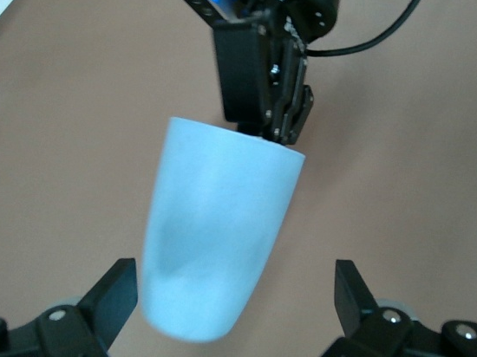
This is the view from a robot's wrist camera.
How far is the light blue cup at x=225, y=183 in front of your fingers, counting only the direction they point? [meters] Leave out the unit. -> 0.041
